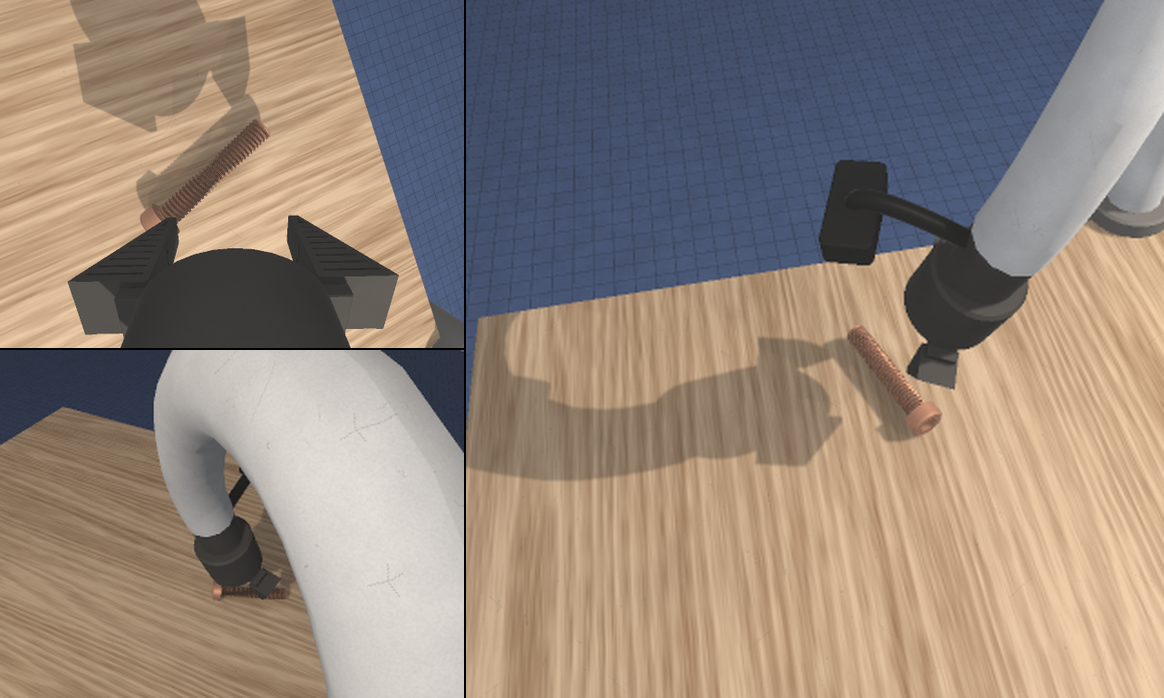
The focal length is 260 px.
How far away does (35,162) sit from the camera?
0.199m

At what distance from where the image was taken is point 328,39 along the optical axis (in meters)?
0.230

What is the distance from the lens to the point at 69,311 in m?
0.218

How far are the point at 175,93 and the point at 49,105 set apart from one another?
9.5 centimetres

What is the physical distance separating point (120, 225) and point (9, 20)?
0.567 feet

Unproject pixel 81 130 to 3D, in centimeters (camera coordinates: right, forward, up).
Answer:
(-11.7, 20.3, 3.4)

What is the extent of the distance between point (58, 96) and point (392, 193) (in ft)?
1.016

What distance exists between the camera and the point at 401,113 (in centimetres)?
112.9

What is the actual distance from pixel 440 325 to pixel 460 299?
1.400m

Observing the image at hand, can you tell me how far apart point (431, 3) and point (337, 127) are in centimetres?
134.4

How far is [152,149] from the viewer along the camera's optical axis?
0.702ft

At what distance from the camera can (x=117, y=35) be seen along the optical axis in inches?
7.80

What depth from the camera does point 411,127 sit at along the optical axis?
1147mm

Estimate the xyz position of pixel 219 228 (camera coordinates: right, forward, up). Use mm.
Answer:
(-11, 233, -47)

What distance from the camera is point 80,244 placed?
0.700 ft

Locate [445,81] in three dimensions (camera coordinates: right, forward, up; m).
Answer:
(0.959, 1.151, 0.421)

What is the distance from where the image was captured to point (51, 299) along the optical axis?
21.5cm
